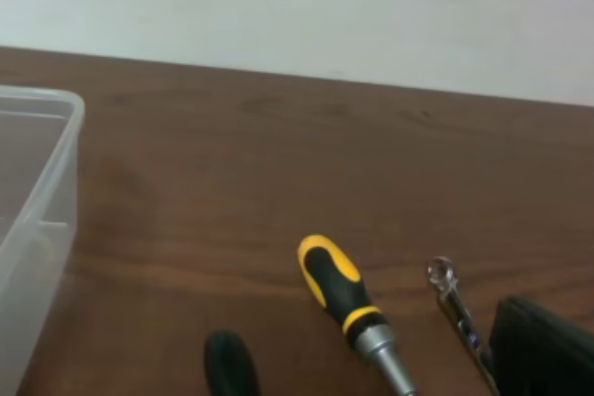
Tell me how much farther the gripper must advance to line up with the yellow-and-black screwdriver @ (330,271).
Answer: Estimated 18.2 cm.
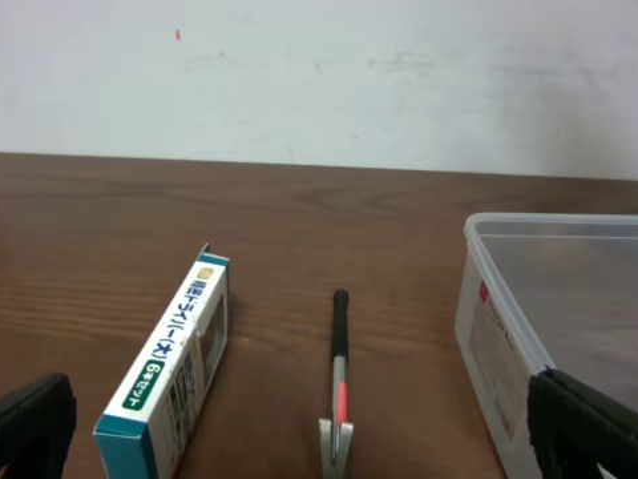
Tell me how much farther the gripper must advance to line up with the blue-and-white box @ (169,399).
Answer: Estimated 8.4 cm.
